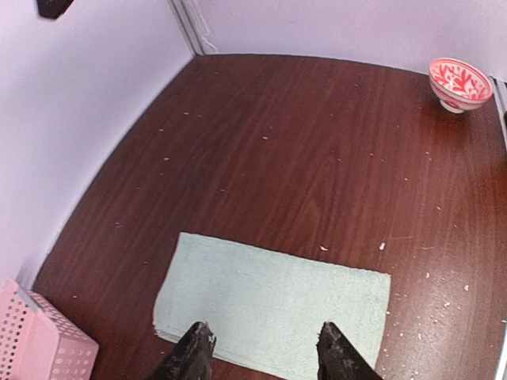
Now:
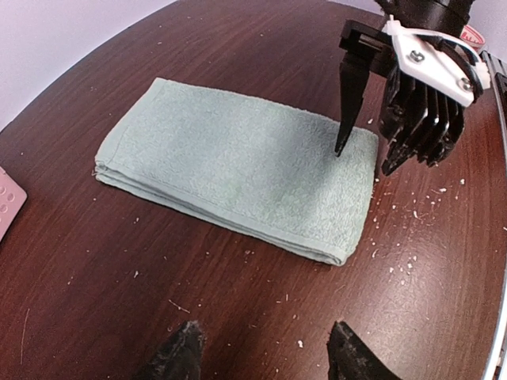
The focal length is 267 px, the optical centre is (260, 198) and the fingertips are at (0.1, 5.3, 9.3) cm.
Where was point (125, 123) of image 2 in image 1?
[168, 288]
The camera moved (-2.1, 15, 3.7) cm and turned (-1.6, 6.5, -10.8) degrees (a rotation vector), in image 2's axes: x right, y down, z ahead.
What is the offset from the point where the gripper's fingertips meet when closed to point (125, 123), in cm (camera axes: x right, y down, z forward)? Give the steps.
Same point in image 1: (168, 288)
Lens distortion: too large to triangulate
Depth ~ 24.1 cm
Right of the camera ~ -13.7 cm
Down from the camera ~ -7.7 cm
Offset = (right, down, depth) - fingertips = (-13.7, -7.7, 24.1) - (0.1, 5.3, 9.3) = (-13.8, -13.0, 14.8) cm
Would closing now pinch that exact spot? no
